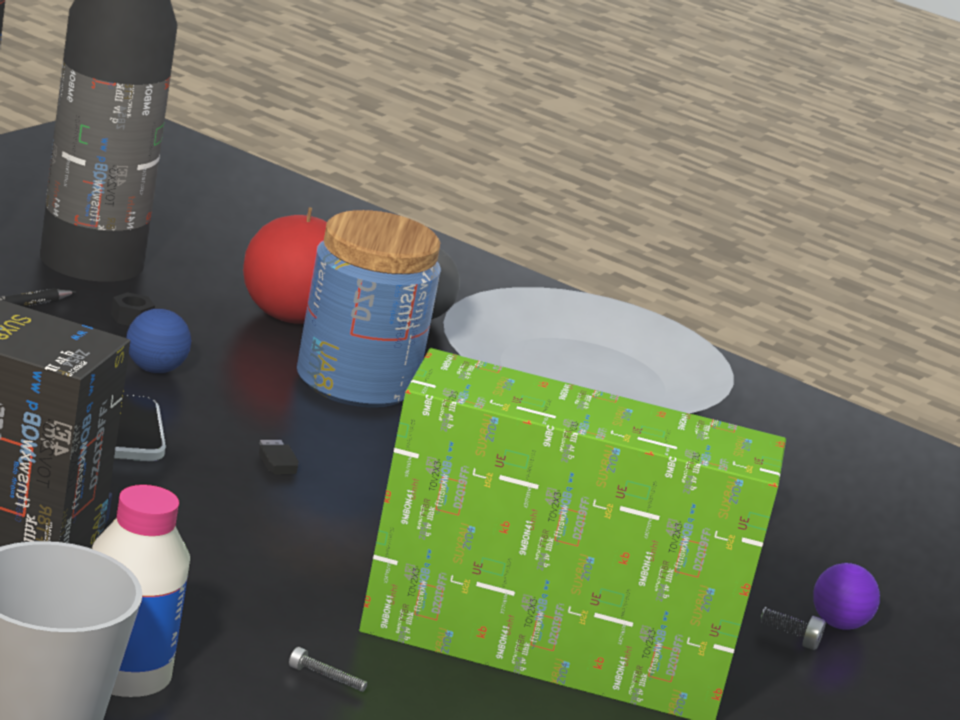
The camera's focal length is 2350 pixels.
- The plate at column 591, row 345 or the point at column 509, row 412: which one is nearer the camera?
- the point at column 509, row 412
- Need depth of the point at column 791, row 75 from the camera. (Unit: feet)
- approx. 16.4 ft
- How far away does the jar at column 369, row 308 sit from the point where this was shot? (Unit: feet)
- approx. 5.1 ft
